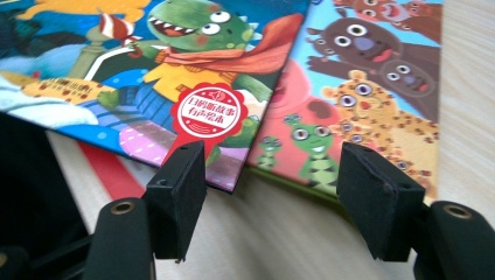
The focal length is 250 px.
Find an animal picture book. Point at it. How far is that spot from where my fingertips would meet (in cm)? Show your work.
Where the fingertips would meet: pixel (267, 154), depth ≈ 11.2 cm
Animal picture book: pixel (357, 90), depth ≈ 13.9 cm
Ahead = object depth − fingertip depth = 13.9 − 11.2 = 2.7 cm
Right of the fingertips ≈ 5.2 cm
Down from the fingertips ≈ -3.4 cm
Total distance = √(ahead² + right² + down²) = √(2.7² + 5.2² + (-3.4)²) = 6.8 cm
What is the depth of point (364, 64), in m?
0.149
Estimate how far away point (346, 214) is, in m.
0.134
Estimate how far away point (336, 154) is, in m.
0.119
